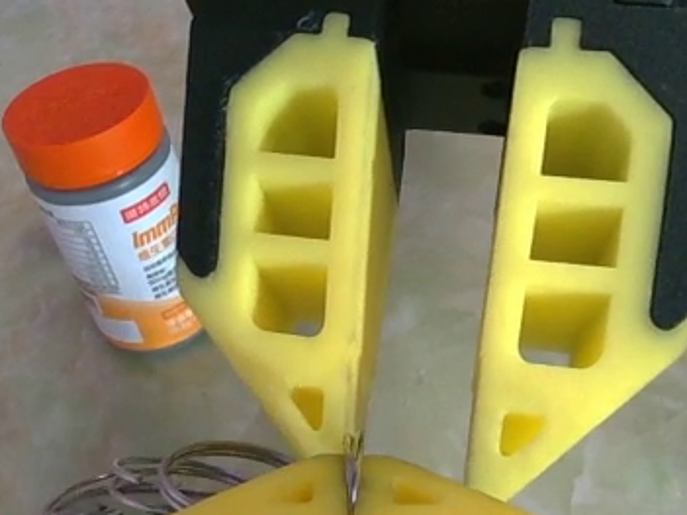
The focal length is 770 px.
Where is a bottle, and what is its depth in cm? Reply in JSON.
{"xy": [108, 218], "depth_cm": 26.4}
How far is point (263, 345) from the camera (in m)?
0.103
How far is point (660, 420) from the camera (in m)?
0.264
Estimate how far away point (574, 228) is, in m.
0.102
